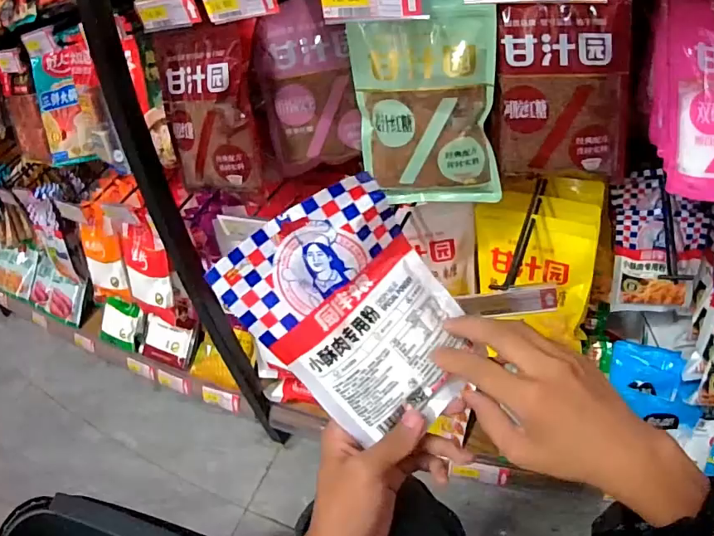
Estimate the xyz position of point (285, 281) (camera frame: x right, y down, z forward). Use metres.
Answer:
(-0.048, 0.009, 0.339)

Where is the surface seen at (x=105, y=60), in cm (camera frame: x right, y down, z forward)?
(-30.6, -22.9, 51.5)

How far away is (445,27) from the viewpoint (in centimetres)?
47.4

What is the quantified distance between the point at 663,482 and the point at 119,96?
0.655 metres

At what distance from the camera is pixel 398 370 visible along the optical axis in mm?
350

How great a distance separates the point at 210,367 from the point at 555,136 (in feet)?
2.534

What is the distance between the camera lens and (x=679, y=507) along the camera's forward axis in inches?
9.96

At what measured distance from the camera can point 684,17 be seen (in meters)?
0.351

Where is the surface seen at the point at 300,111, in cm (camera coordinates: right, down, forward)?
(-7.4, -19.1, 61.1)

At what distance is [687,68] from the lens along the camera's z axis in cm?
37.1

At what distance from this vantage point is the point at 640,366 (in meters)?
0.684

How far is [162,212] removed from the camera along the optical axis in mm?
643

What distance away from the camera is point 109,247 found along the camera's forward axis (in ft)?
2.981

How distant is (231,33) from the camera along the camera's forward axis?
0.529 meters

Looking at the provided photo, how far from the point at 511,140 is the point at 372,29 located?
19.5 centimetres

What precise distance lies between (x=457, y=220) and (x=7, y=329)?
144.2 centimetres
